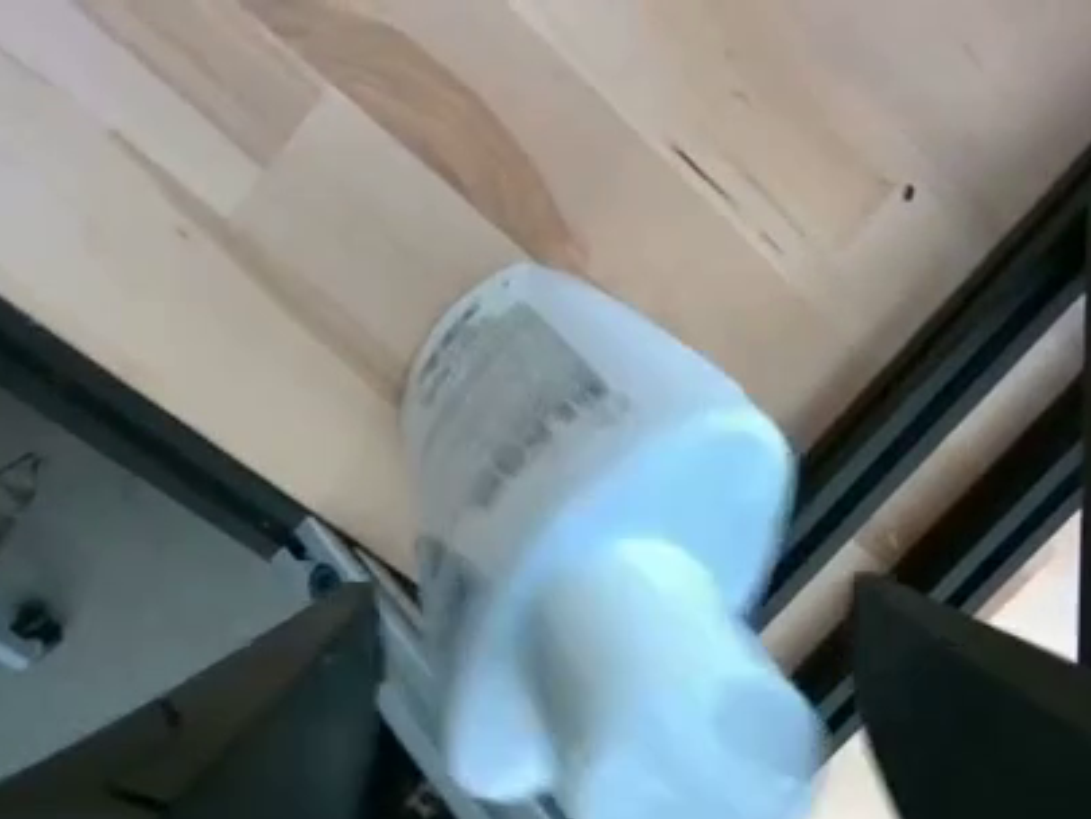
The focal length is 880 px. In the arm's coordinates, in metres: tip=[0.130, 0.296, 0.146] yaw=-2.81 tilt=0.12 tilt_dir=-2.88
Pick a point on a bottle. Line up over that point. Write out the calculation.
Bottle: at (602, 459)
Spot straight below the gripper: (635, 628)
Gap right in the image ≈ -0.003 m
Gap up in the image ≈ 0.020 m
Image right, in the arm's axes = (cos(yaw), sin(yaw)) = (cos(-2.81), sin(-2.81)) = (-0.946, -0.326)
Image up, in the arm's axes = (-sin(yaw), cos(yaw)) = (0.326, -0.946)
Move = gap right * image right + gap up * image up = -0.003 * (-0.946, -0.326) + 0.020 * (0.326, -0.946) = (0.009, -0.018) m
Target = tip + move = (0.130, 0.296) + (0.009, -0.018) = (0.139, 0.278) m
Length of the move = sqrt(0.009^2 + (-0.018)^2) = 0.02012 m
Lined up before moving (within 0.02 m)? 0.02012 >= 0.02, so no
